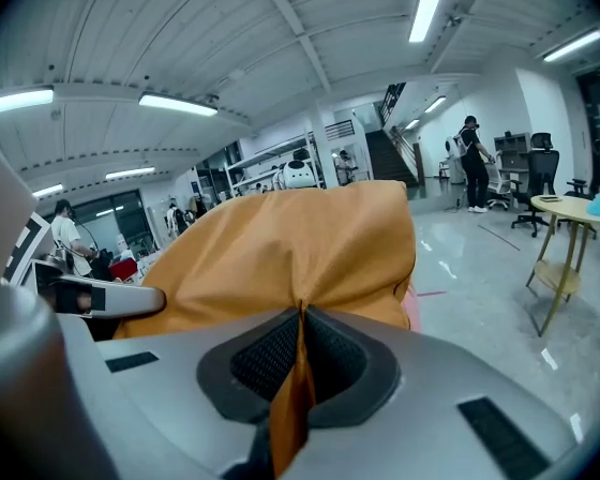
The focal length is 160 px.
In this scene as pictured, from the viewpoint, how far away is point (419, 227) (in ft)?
7.474

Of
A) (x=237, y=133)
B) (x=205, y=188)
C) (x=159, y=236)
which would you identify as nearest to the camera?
(x=237, y=133)

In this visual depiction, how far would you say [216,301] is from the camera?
0.421ft

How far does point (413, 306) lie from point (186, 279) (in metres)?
0.554

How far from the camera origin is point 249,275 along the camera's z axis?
0.414 ft

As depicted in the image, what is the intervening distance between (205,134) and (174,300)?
427.4 cm

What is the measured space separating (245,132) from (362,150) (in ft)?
11.047

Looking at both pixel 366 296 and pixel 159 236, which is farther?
pixel 159 236

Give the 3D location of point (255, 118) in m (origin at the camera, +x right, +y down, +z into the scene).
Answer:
(-1.021, -2.732, 3.041)

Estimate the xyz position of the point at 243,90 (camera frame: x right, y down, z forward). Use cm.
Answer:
(-94.9, -245.1, 198.7)

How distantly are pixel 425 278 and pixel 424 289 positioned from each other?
17.8cm

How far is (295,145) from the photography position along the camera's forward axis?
274.7 centimetres

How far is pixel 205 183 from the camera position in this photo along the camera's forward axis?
497.5 centimetres

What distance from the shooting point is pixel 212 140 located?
11.377 ft

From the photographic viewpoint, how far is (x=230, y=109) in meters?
2.451

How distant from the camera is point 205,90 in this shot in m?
1.646

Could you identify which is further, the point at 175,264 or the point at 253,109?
the point at 253,109
